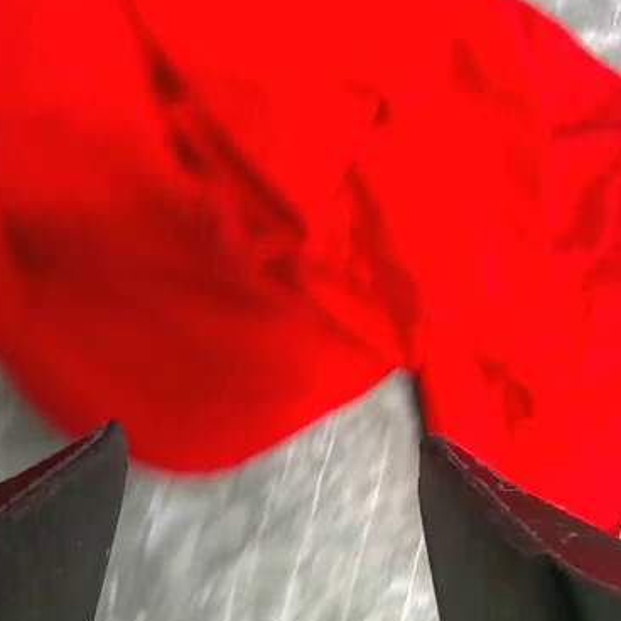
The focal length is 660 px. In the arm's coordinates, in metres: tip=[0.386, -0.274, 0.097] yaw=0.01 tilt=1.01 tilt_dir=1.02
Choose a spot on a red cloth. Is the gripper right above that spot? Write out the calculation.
Red cloth: at (218, 193)
Going straight down, the gripper lands at: (135, 409)
Offset right in the picture: about 0.015 m
Offset up in the picture: about 0.063 m
Picture right, in the arm's axes = (cos(yaw), sin(yaw)) = (cos(0.01), sin(0.01)) = (1.000, 0.010)
Picture up, in the arm's axes = (-sin(yaw), cos(yaw)) = (-0.010, 1.000)
Move = offset right * picture right + offset up * picture up = 0.015 * (1.000, 0.010) + 0.063 * (-0.010, 1.000) = (0.014, 0.063) m
New position = tip + move = (0.386, -0.274) + (0.014, 0.063) = (0.400, -0.211) m
Distance to move = sqrt(0.014^2 + 0.063^2) = 0.065 m
Lined up (within 0.02 m)? 0.065 >= 0.02, so no
